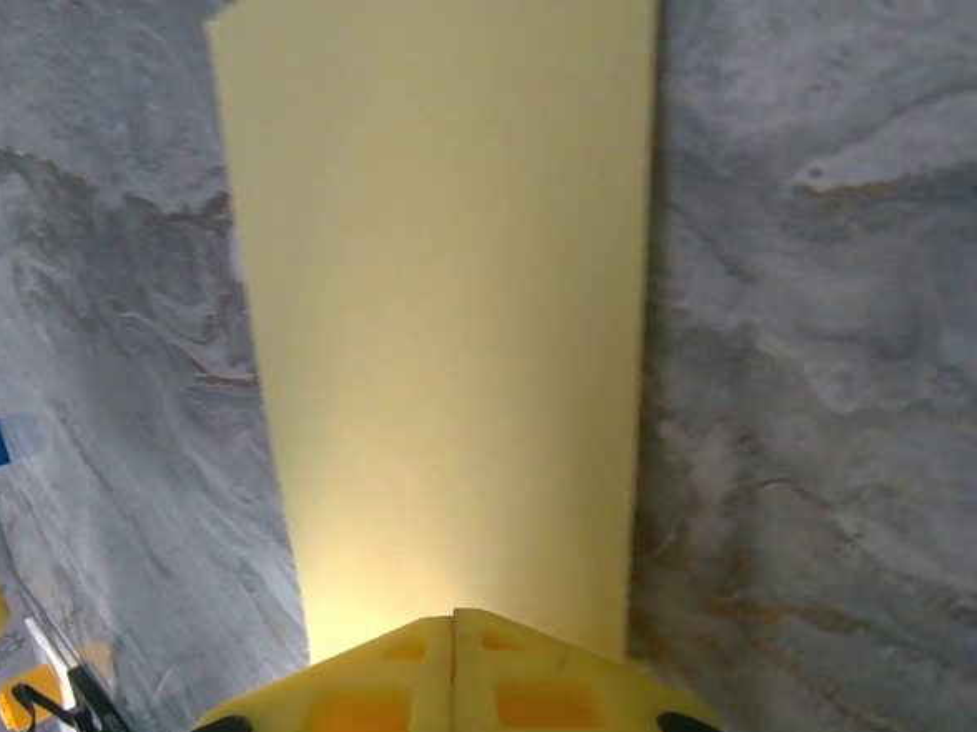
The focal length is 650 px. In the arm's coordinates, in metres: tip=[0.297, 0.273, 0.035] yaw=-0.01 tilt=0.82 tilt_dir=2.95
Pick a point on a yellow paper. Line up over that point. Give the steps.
Yellow paper: at (439, 156)
Spot straight below the gripper: (533, 592)
Offset right in the image ≈ -0.017 m
Offset up in the image ≈ 0.068 m
Image right, in the arm's axes = (cos(yaw), sin(yaw)) = (cos(-0.01), sin(-0.01)) = (1.000, -0.010)
Image up, in the arm's axes = (-sin(yaw), cos(yaw)) = (0.010, 1.000)
Move = offset right × image right + offset up × image up = -0.017 × (1.000, -0.010) + 0.068 × (0.010, 1.000) = (-0.016, 0.068) m
Target = tip + move = (0.297, 0.273) + (-0.016, 0.068) = (0.281, 0.341) m
Length of the move = √((-0.016)² + 0.068²) = 0.070 m
Already lined up (within 0.02 m)? 0.070 ≥ 0.02, so no
